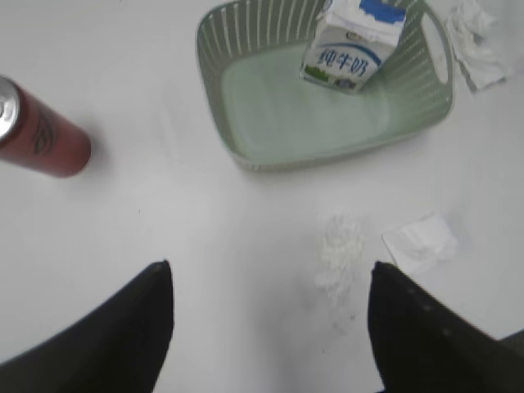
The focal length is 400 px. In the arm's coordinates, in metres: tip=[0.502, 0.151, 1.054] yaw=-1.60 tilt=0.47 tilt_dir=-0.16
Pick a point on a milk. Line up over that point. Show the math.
Milk: pixel (357, 34)
Going straight down, the gripper lands at: (246, 247)
Gap right in the image ≈ 0.090 m
Gap up in the image ≈ 0.183 m
Image right, in the arm's axes = (cos(yaw), sin(yaw)) = (cos(-1.60), sin(-1.60)) = (-0.029, -1.000)
Image up, in the arm's axes = (-sin(yaw), cos(yaw)) = (1.000, -0.029)
Move = gap right × image right + gap up × image up = 0.090 × (-0.029, -1.000) + 0.183 × (1.000, -0.029) = (0.180, -0.095) m
New position = tip + move = (0.502, 0.151) + (0.180, -0.095) = (0.682, 0.056) m
Distance to move = √(0.180² + (-0.095)²) = 0.204 m
Lined up before moving (within 0.02 m)? 0.204 ≥ 0.02, so no
